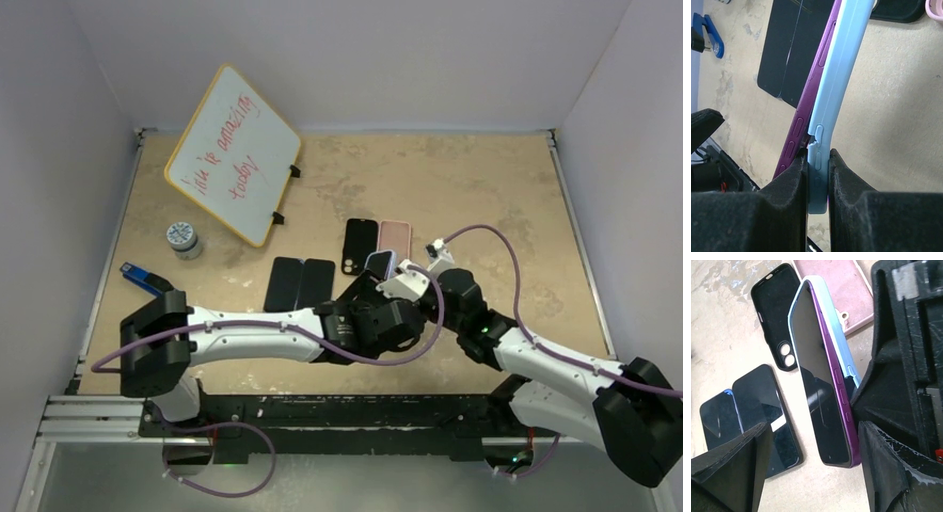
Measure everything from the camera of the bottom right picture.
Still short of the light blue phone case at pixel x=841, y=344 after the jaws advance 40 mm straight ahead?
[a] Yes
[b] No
[a]
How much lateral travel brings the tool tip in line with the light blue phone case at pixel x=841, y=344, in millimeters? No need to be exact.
right 17 mm
